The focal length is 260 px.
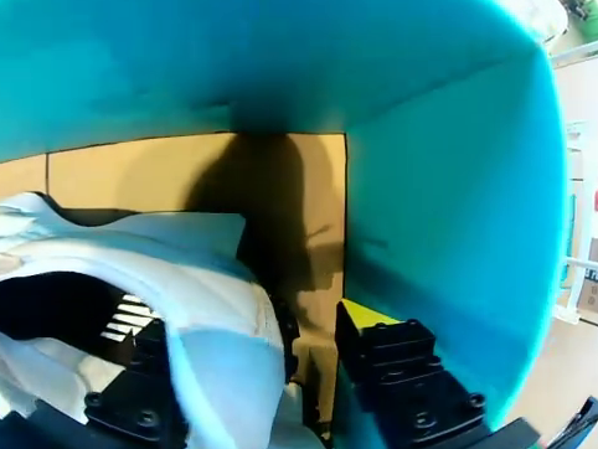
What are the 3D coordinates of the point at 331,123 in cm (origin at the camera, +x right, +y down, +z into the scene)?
(1.8, -5.4, 13.2)

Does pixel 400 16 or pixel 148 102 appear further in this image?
pixel 148 102

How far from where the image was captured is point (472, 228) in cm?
7.1

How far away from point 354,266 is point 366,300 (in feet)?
0.079

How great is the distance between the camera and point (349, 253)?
0.167 meters

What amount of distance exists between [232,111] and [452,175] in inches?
3.63

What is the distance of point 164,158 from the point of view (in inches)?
5.40

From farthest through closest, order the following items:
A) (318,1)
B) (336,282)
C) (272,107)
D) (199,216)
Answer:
(336,282)
(199,216)
(272,107)
(318,1)

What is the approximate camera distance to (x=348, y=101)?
0.097 meters

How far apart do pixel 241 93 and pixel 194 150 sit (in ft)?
0.226

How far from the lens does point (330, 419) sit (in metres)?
0.194

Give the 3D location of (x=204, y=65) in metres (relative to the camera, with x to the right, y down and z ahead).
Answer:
(-0.027, -0.045, 0.060)

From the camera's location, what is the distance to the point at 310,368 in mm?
181

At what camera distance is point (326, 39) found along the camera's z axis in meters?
0.051

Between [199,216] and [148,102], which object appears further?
[199,216]

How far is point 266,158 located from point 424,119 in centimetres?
9.5

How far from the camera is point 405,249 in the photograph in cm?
10.9

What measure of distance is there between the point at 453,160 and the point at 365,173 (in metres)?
0.066

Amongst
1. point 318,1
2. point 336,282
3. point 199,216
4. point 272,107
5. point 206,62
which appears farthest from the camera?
point 336,282

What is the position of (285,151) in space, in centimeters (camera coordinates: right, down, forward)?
(-0.8, -4.4, 15.4)

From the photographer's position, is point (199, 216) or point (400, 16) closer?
point (400, 16)

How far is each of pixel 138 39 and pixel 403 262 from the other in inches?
4.90

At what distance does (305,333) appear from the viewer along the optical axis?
17.4 cm
